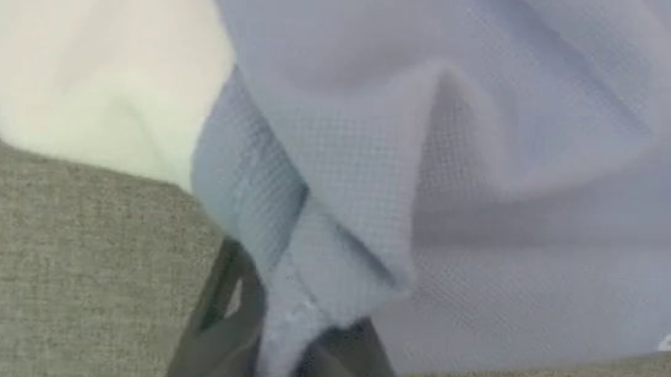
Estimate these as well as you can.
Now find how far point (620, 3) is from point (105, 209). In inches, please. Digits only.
4.9
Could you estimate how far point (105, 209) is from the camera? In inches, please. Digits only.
4.9
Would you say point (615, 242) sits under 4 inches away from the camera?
Nope
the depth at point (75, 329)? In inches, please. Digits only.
4.9
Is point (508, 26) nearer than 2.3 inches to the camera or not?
Nope
